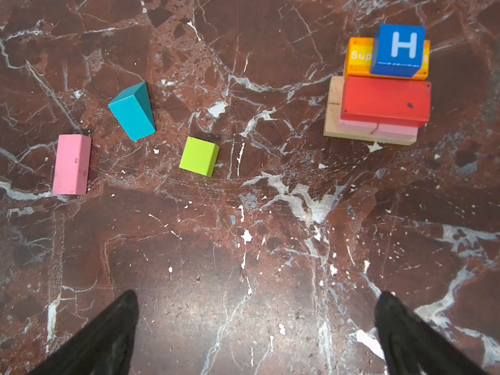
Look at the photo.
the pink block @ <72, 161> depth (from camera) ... 25.1 centimeters
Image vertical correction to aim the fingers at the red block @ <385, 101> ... Up
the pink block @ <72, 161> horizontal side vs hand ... Left
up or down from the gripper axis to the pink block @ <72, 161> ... Down
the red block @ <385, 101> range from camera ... 17.7 centimeters
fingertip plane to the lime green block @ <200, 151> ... 15.0 centimeters
